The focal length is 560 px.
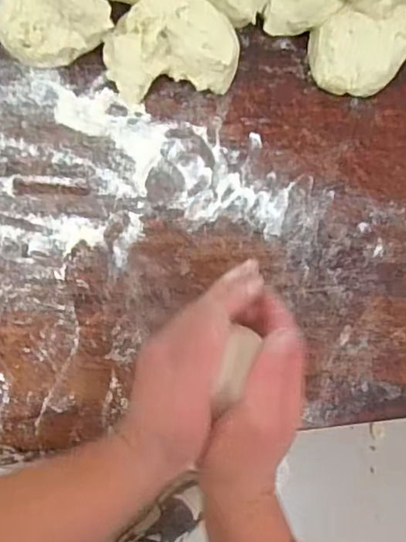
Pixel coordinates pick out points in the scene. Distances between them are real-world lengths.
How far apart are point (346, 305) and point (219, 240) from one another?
0.367ft

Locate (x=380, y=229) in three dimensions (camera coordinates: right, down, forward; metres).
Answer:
(0.141, -0.031, 0.456)

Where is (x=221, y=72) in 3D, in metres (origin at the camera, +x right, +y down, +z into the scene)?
(0.013, -0.141, 0.428)

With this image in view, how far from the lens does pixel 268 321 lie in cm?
37.0

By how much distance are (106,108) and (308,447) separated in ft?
3.245

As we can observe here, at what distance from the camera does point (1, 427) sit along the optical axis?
0.373 m

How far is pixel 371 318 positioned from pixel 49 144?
10.90 inches

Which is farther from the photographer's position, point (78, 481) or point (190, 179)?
point (190, 179)

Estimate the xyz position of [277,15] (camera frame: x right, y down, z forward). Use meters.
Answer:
(0.056, -0.188, 0.449)

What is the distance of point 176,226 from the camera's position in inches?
16.72

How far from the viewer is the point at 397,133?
47.5 cm

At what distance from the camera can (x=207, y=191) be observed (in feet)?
1.423

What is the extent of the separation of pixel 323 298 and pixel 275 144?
0.411 feet

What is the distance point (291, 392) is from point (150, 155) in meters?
0.208

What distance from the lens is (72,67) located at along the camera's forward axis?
0.430m

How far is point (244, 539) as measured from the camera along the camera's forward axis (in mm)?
303

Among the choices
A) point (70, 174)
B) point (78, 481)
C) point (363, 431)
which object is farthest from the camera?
point (363, 431)

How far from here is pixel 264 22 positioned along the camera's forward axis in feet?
1.494

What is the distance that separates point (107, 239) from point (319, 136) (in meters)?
0.188

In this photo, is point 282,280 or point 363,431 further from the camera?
point 363,431

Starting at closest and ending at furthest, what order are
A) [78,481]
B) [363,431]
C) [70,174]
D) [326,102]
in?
[78,481], [70,174], [326,102], [363,431]

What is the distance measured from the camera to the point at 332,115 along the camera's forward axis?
18.39 inches
